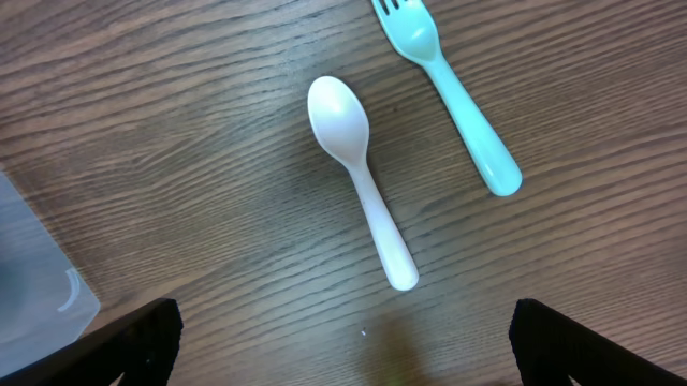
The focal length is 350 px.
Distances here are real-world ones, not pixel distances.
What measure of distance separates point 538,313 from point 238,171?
7.40 inches

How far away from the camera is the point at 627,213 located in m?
0.244

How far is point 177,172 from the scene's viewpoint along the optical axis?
0.741 feet

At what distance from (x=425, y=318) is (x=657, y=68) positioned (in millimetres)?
224

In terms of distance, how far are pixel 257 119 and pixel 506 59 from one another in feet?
0.506

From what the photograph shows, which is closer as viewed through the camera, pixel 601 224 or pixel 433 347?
pixel 601 224

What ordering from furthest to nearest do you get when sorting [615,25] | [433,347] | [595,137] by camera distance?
[433,347] > [595,137] > [615,25]

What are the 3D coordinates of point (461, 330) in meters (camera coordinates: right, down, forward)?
(0.096, 0.111, 0.277)

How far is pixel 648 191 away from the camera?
0.238 meters

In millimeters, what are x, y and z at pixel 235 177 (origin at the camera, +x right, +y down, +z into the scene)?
(-69, -9, 228)

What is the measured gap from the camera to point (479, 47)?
8.01 inches

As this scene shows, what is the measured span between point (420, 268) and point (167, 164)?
0.616ft

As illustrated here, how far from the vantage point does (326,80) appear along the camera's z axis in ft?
0.641

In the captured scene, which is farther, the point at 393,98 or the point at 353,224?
the point at 353,224

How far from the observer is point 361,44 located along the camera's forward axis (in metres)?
0.201

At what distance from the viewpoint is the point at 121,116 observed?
0.213 metres

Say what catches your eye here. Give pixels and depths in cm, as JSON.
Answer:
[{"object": "container", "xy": [38, 290], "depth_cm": 25.4}, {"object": "teal fork", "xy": [451, 90], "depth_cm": 20.2}, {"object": "white spoon", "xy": [360, 177], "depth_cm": 22.2}]

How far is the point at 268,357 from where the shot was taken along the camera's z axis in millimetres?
282
